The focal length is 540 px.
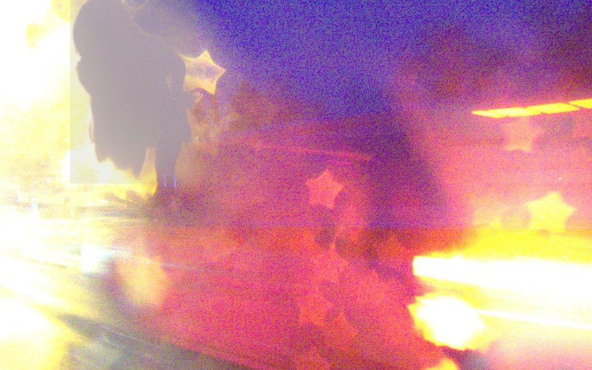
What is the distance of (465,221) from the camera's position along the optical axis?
2.48 metres

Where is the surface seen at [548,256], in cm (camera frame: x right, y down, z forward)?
(108, 30, 220)

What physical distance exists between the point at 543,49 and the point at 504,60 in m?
0.18

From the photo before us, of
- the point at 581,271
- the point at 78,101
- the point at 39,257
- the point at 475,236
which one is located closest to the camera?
the point at 581,271

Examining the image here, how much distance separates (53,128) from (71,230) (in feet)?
153

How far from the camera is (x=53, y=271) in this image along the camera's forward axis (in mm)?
14250

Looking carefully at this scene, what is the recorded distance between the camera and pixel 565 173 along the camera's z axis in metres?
2.22

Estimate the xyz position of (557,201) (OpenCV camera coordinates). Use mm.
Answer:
(1122, 69, 2198)

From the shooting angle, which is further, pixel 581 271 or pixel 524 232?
pixel 524 232

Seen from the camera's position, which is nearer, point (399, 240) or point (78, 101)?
point (399, 240)

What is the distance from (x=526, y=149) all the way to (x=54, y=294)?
33.5ft

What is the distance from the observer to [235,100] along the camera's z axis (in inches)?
3192

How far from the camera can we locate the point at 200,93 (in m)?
77.2

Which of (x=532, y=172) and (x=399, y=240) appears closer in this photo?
(x=532, y=172)

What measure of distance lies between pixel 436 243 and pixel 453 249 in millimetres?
100

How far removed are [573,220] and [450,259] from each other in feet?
2.03

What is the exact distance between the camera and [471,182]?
2484 millimetres

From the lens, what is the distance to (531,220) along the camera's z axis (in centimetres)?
227

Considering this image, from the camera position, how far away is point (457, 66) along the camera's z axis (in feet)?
8.60

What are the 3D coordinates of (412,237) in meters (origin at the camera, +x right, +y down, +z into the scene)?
(0.59, 0.26, 2.69)

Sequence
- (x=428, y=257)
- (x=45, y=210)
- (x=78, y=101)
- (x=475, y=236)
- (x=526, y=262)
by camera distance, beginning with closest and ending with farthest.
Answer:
(x=526, y=262), (x=475, y=236), (x=428, y=257), (x=45, y=210), (x=78, y=101)

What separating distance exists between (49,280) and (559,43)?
506 inches

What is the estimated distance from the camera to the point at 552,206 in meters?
2.21
